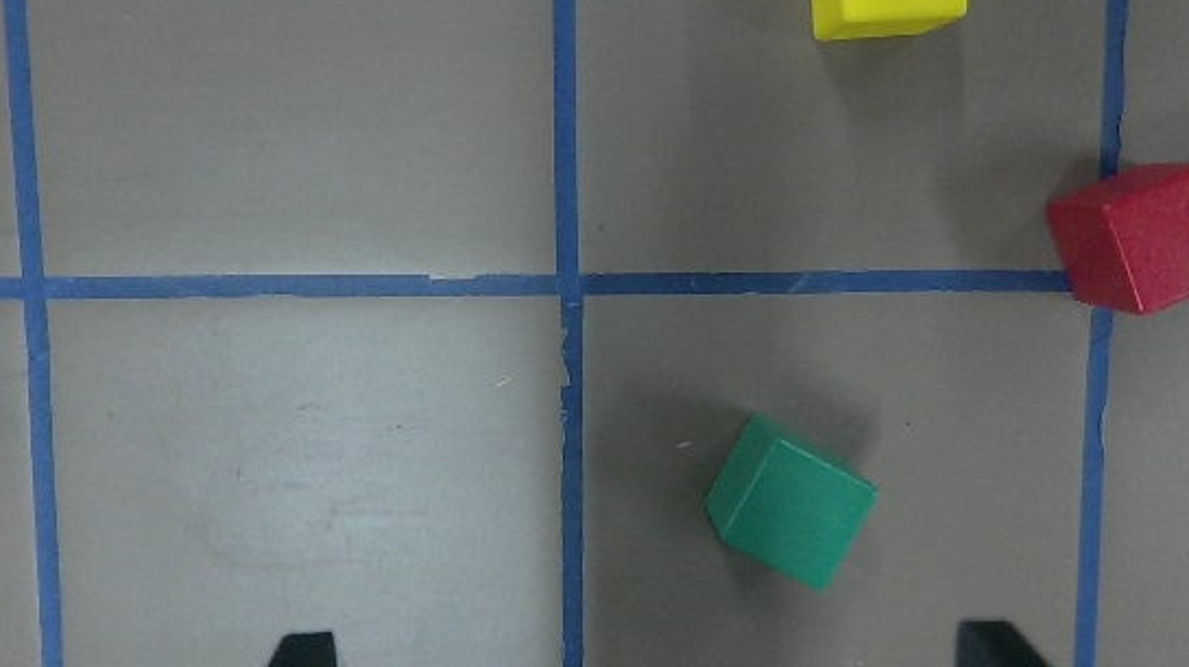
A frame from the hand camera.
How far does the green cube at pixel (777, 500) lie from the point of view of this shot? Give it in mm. 413
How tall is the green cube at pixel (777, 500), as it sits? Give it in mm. 51
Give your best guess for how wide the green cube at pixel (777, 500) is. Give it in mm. 63
